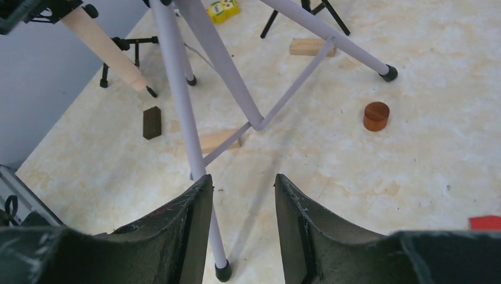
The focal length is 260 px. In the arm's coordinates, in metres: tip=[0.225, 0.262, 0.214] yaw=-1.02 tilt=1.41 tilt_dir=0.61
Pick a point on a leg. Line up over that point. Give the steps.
Leg: pixel (171, 42)
Where the gripper would land: (299, 239)
Gap right in the picture ≈ -0.043 m
Gap up in the picture ≈ 0.093 m
Picture right, in the arm's axes = (cos(yaw), sin(yaw)) = (cos(-1.02), sin(-1.02)) = (0.523, -0.852)
Picture up, in the arm's axes = (-sin(yaw), cos(yaw)) = (0.852, 0.523)
Move = gap right × picture right + gap up × picture up = -0.043 × (0.523, -0.852) + 0.093 × (0.852, 0.523) = (0.057, 0.085) m
Target = tip + move = (0.225, 0.262) + (0.057, 0.085) = (0.282, 0.347) m
Length of the move = √(0.057² + 0.085²) = 0.102 m
Already lined up (within 0.02 m)? 0.102 ≥ 0.02, so no
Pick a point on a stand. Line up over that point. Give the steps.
Stand: pixel (194, 13)
Where the gripper would land: (299, 239)
Gap right in the picture ≈ -0.035 m
Gap up in the picture ≈ 0.138 m
Picture right, in the arm's axes = (cos(yaw), sin(yaw)) = (cos(-1.02), sin(-1.02)) = (0.523, -0.852)
Picture up, in the arm's axes = (-sin(yaw), cos(yaw)) = (0.852, 0.523)
Move = gap right × picture right + gap up × picture up = -0.035 × (0.523, -0.852) + 0.138 × (0.852, 0.523) = (0.099, 0.102) m
Target = tip + move = (0.225, 0.262) + (0.099, 0.102) = (0.324, 0.364) m
Length of the move = √(0.099² + 0.102²) = 0.142 m
Already lined up (within 0.02 m)? 0.142 ≥ 0.02, so no
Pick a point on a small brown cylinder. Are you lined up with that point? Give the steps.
Small brown cylinder: pixel (376, 112)
Where the gripper would land: (299, 239)
Gap right in the picture ≈ 0.117 m
Gap up in the picture ≈ 0.138 m
Picture right, in the arm's axes = (cos(yaw), sin(yaw)) = (cos(-1.02), sin(-1.02)) = (0.523, -0.852)
Picture up, in the arm's axes = (-sin(yaw), cos(yaw)) = (0.852, 0.523)
Move = gap right × picture right + gap up × picture up = 0.117 × (0.523, -0.852) + 0.138 × (0.852, 0.523) = (0.179, -0.028) m
Target = tip + move = (0.225, 0.262) + (0.179, -0.028) = (0.404, 0.234) m
Length of the move = √(0.179² + (-0.028)²) = 0.181 m
Lined up (within 0.02 m)? 0.181 ≥ 0.02, so no
